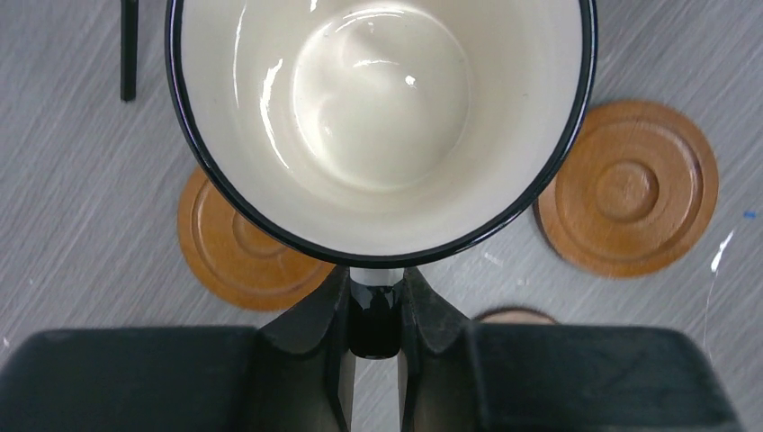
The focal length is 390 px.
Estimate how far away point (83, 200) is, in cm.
25.5
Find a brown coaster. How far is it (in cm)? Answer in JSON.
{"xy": [626, 202], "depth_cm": 24.2}
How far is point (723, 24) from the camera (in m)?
0.23
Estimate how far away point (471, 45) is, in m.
0.11
